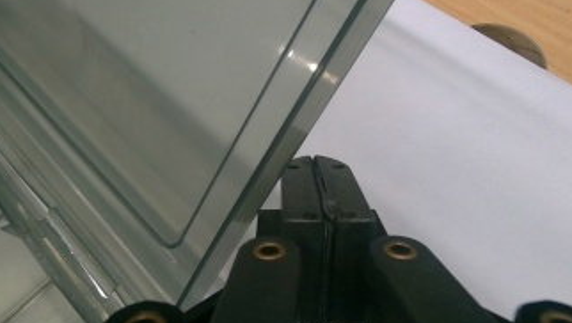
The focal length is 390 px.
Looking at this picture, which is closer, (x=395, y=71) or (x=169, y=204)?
(x=169, y=204)

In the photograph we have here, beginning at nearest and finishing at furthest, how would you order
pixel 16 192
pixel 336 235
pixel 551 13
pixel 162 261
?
pixel 336 235, pixel 16 192, pixel 162 261, pixel 551 13

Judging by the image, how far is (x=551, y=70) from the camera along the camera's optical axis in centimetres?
20.4

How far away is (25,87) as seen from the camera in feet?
0.57

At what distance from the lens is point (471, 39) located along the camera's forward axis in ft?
0.62

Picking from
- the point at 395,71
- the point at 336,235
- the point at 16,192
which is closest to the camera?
the point at 336,235

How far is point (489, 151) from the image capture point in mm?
160

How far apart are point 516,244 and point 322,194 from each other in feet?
0.32

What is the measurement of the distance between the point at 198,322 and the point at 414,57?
0.16 metres

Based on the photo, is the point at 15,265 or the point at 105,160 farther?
the point at 105,160

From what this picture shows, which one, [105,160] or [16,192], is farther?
[105,160]

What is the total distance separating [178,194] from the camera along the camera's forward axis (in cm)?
14.9

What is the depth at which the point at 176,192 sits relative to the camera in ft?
0.49

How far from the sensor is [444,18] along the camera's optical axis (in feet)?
0.64

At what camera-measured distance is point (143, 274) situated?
0.14 m

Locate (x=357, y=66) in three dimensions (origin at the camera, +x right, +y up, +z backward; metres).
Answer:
(0.033, 0.044, -0.180)

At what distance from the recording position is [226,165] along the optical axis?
15.3 cm

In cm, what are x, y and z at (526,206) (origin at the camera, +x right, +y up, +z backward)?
(9.3, -1.8, -15.0)

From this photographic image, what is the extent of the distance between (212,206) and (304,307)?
0.07 metres

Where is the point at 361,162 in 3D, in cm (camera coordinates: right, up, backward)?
(3.1, 0.0, -15.8)

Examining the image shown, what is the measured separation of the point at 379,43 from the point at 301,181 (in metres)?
0.12

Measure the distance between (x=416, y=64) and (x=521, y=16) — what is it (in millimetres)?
91

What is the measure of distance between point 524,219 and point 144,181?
147 millimetres
